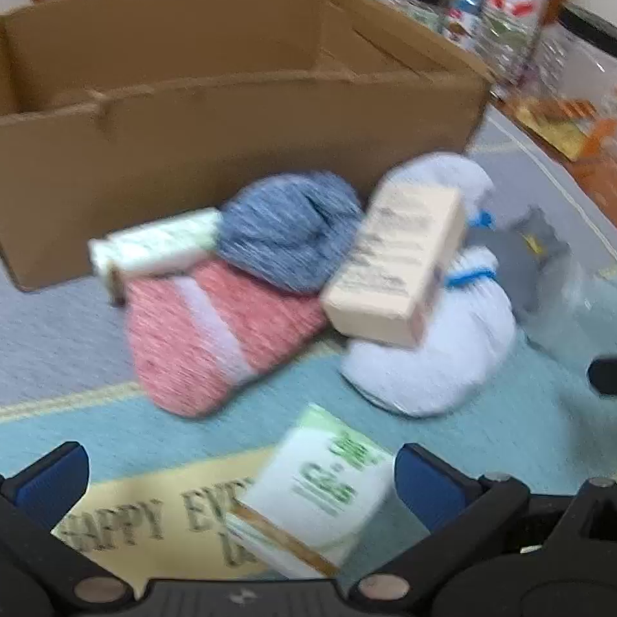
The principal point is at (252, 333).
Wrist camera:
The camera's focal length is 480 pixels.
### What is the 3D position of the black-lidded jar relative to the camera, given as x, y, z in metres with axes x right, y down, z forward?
(0.315, -0.248, 0.297)

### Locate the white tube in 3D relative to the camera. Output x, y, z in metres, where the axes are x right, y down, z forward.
(-0.039, -0.039, 0.214)

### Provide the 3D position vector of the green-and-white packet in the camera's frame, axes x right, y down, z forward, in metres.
(0.028, 0.060, 0.172)

